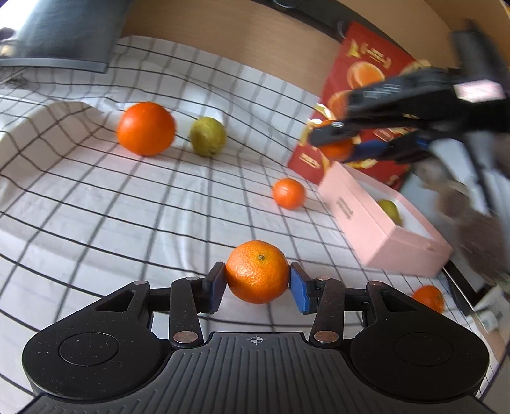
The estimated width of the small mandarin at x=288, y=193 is 0.05 m.
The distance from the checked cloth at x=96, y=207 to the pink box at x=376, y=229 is 0.31 m.
